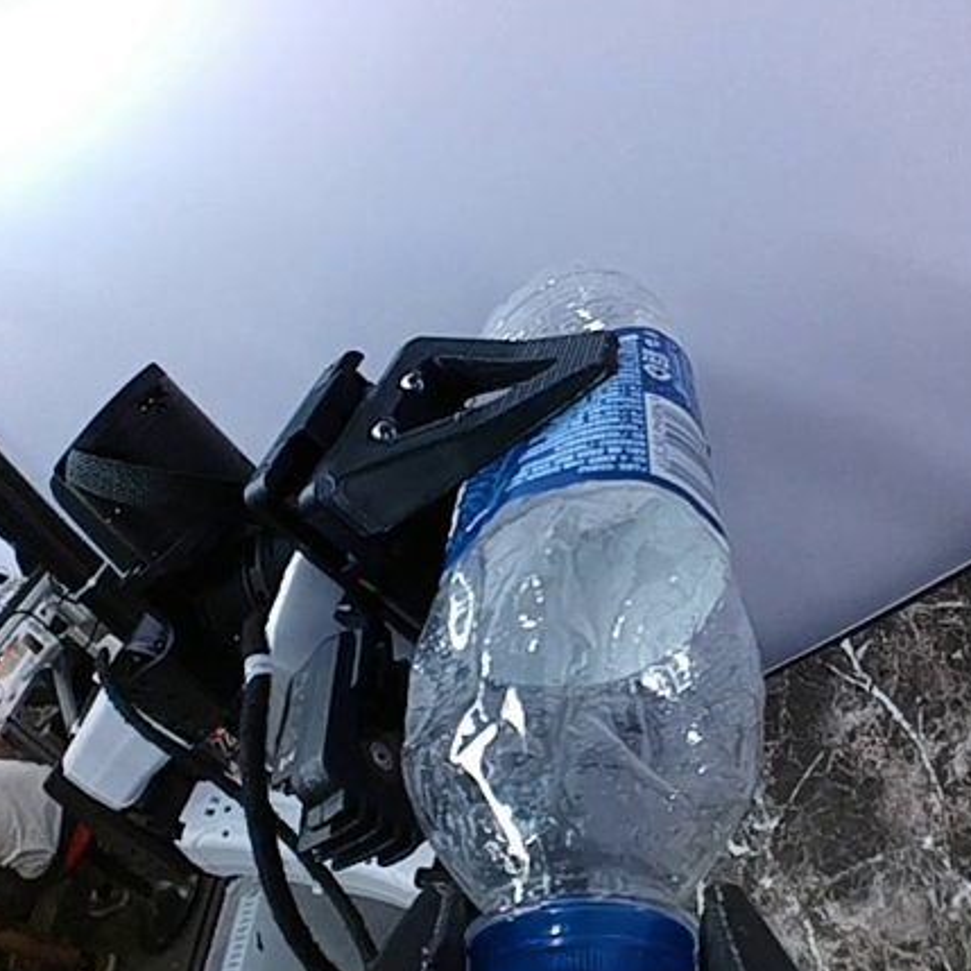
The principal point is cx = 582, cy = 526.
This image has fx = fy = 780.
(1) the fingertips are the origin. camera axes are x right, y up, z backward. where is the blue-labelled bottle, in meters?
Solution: (0.000, 0.024, -0.017)
